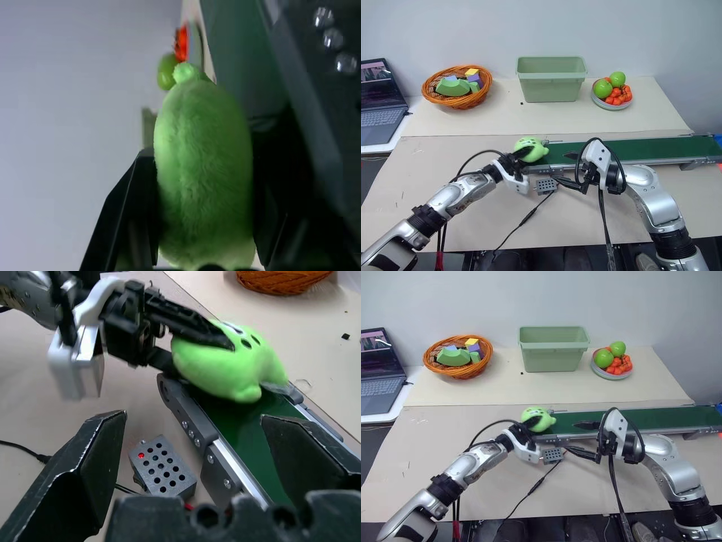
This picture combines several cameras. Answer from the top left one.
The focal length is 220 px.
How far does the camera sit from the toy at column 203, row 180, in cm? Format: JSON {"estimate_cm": 6}
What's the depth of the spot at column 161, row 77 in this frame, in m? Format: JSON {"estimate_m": 0.52}
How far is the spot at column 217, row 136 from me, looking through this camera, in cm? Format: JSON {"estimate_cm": 6}
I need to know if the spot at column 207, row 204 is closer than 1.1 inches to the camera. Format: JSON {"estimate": false}
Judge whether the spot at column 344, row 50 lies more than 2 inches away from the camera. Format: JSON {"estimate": true}
